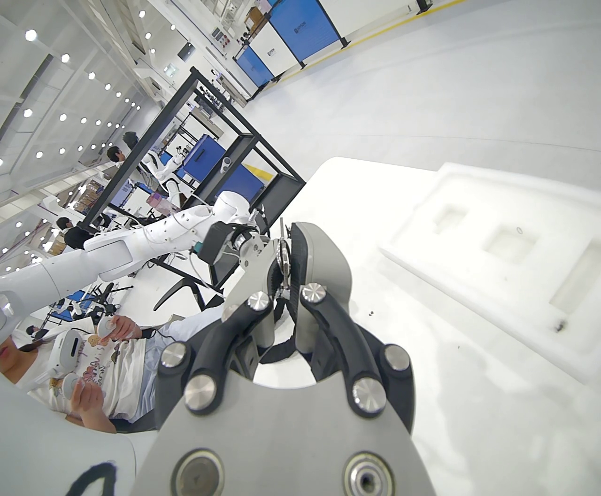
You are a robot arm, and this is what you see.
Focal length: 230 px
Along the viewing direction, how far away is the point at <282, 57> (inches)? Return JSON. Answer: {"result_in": 155.5}
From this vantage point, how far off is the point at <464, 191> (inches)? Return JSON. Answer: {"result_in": 14.3}
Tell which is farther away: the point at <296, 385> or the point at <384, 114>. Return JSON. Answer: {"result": "point at <384, 114>"}
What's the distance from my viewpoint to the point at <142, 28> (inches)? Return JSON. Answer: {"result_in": 161.4}
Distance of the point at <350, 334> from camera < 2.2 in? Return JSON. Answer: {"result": false}
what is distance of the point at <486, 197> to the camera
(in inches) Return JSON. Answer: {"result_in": 13.2}
